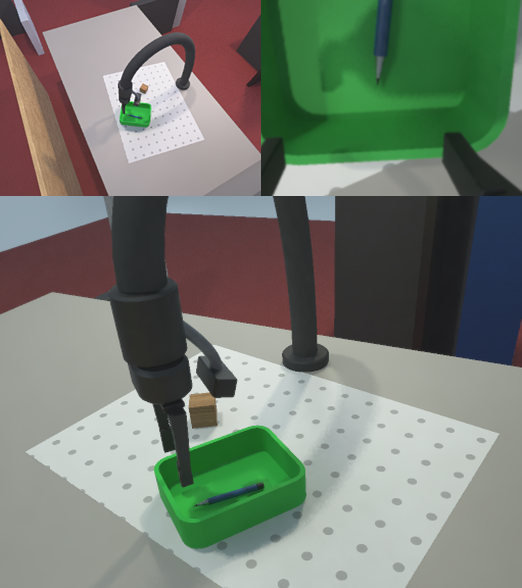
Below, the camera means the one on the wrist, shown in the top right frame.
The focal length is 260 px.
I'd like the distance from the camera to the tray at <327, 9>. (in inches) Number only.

5.9

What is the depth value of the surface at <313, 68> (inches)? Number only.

6.4

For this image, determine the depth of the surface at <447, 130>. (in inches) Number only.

6.4

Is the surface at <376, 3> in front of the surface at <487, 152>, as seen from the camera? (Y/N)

Y

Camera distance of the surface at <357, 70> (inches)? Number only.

6.5

